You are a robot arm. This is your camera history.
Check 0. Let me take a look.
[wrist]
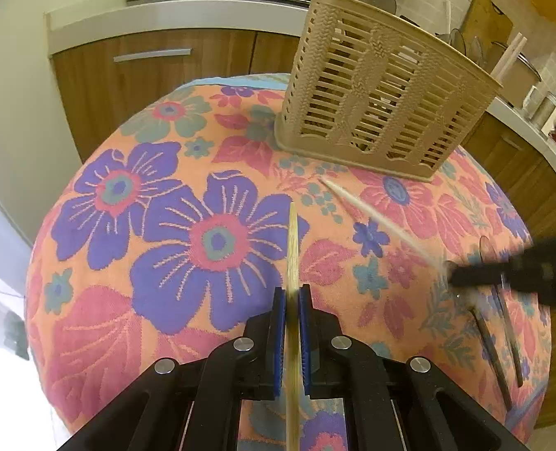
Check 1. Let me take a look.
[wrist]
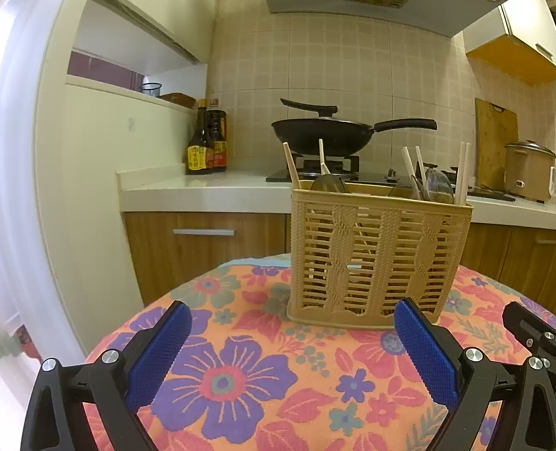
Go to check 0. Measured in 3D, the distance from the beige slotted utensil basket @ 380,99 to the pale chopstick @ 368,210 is 3.7 inches.
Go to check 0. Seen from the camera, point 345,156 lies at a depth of 8.9 inches.
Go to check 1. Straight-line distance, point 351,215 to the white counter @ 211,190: 13.6 inches.
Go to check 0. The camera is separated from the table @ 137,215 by 6.2 inches.
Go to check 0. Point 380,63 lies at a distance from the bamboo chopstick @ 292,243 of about 5.7 inches.
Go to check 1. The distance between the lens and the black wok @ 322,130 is 24.8 inches.
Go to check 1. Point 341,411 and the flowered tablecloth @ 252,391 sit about 2.9 inches from each other.
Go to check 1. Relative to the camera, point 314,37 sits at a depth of 34.8 inches.
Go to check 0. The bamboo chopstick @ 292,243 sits 5.9 inches from the camera.
